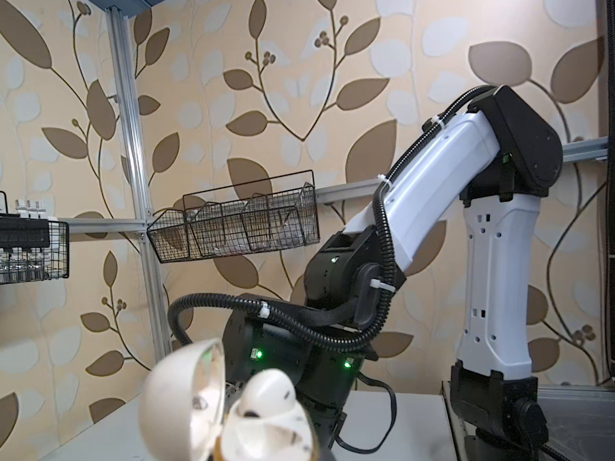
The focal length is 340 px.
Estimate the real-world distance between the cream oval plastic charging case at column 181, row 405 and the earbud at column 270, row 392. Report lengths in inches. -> approx. 0.8 in
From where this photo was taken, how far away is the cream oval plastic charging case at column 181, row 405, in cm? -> approx. 7.0 cm
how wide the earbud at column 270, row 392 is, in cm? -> approx. 1.3 cm
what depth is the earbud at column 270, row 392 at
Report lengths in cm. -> approx. 7.8 cm
